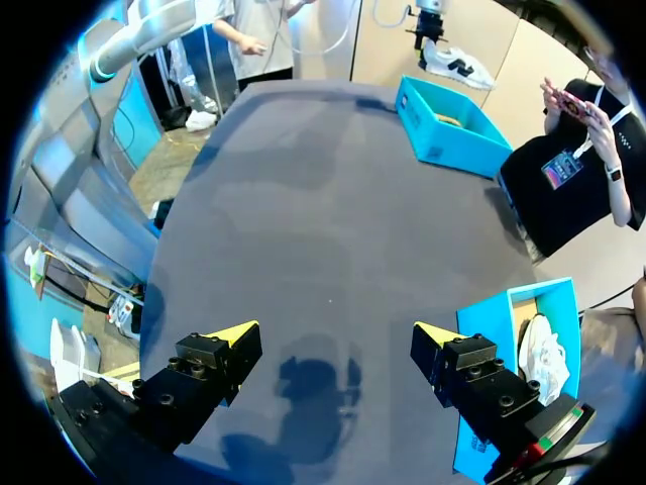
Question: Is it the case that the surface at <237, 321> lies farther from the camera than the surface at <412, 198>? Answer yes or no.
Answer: No.

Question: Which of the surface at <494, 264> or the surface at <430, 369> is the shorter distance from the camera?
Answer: The surface at <430, 369>.

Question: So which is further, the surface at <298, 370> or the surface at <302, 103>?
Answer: The surface at <302, 103>.

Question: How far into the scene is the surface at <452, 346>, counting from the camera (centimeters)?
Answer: About 7.2 centimetres.

